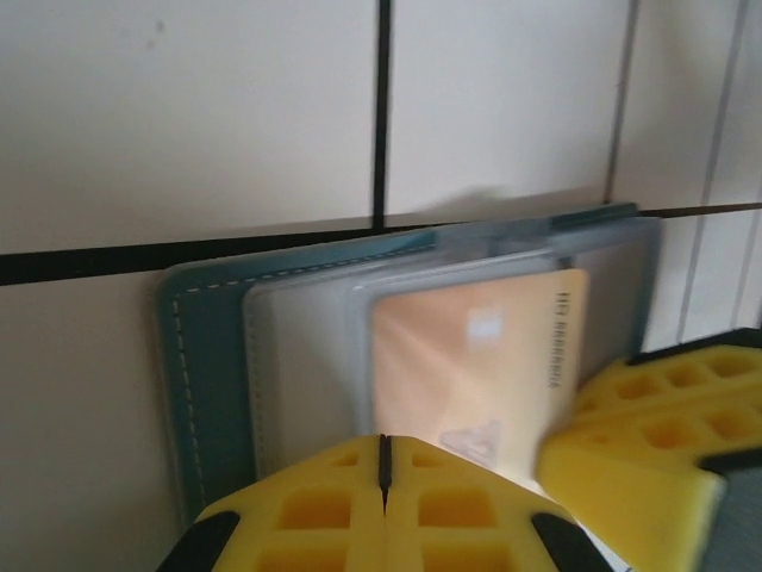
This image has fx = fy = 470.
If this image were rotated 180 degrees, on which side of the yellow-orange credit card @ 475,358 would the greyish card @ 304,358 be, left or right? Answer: right
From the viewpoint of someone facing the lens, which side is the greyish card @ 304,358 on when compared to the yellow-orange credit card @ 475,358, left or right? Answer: right
